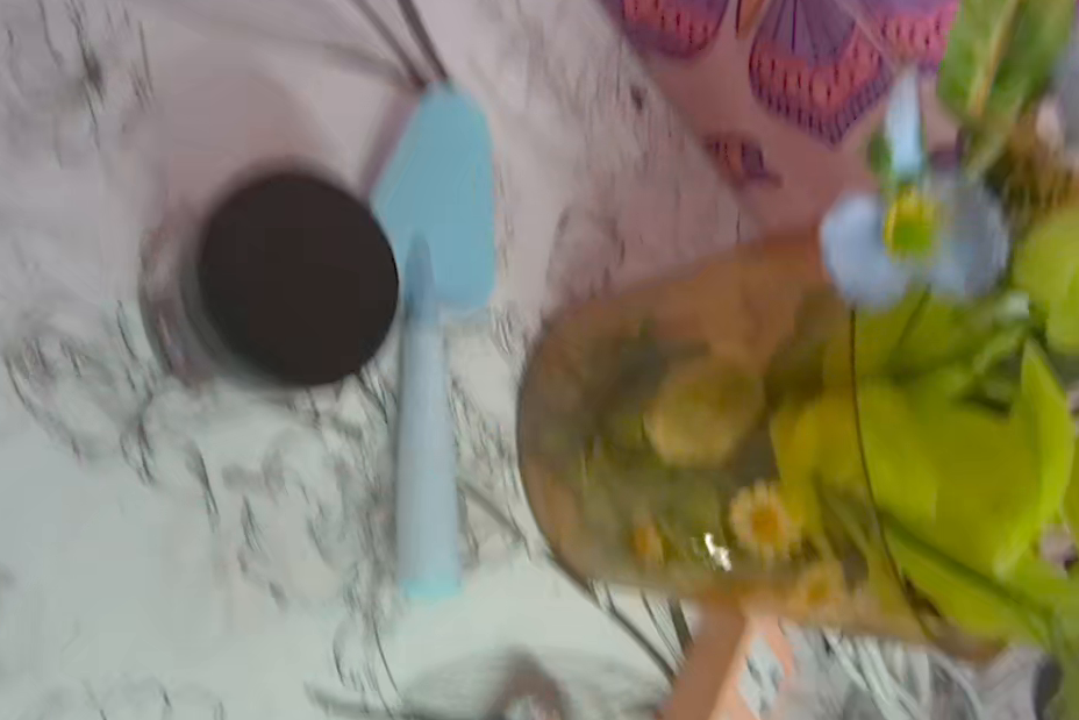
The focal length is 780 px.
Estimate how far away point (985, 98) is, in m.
0.205
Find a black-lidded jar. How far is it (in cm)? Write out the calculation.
Position in the image: (271, 290)
Edges: (270, 172), (270, 387)
Apparent size = 387 - 172 = 215 px
True size: about 6.3 cm
Depth = focal length * true size / apparent size = 780 * 6.3 / 215 = 22.9 cm
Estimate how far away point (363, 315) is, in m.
0.257
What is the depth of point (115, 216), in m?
0.273
